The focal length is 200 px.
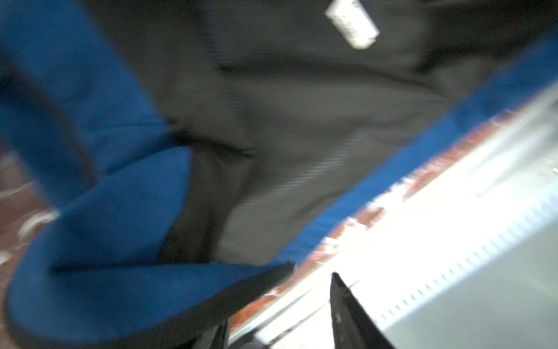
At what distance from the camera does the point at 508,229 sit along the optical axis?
0.729 ft

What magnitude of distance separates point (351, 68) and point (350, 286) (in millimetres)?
221

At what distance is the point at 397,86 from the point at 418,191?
10.6 cm

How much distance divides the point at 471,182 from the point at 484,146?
0.119ft

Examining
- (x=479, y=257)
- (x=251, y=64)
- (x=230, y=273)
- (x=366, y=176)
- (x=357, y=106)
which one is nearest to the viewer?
(x=230, y=273)

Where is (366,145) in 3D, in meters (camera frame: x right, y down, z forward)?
(0.086, -0.026, 0.190)

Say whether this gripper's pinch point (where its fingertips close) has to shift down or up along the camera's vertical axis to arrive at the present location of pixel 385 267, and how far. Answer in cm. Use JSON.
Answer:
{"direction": "down", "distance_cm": 5.1}

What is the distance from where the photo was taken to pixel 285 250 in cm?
21.8

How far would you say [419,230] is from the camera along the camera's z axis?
8.63 inches

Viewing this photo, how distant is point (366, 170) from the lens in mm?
198

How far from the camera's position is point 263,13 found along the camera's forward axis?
0.147 metres

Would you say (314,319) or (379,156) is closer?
(379,156)

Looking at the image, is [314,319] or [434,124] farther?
[314,319]

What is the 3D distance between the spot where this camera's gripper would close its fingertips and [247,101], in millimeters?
125

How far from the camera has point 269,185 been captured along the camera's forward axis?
19.4 centimetres

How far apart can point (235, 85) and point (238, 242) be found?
0.146 meters

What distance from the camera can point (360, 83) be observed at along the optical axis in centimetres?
17.1

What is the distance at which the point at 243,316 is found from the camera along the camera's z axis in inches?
9.86

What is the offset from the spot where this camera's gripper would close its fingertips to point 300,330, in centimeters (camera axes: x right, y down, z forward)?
(2.9, 13.4, 15.4)

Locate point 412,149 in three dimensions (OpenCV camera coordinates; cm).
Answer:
(13.4, -2.2, 19.4)

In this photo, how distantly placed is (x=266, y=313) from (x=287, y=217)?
0.414 feet

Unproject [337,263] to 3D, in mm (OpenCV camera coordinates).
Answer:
(68, 96, 225)

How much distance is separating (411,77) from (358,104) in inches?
1.93

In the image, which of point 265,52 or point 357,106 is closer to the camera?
point 265,52

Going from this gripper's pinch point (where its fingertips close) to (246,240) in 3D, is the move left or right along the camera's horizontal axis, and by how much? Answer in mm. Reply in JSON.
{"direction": "left", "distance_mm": 33}

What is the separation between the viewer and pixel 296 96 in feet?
0.552

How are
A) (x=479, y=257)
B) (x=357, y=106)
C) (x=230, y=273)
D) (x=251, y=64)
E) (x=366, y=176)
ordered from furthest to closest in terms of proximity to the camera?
(x=479, y=257), (x=366, y=176), (x=357, y=106), (x=251, y=64), (x=230, y=273)
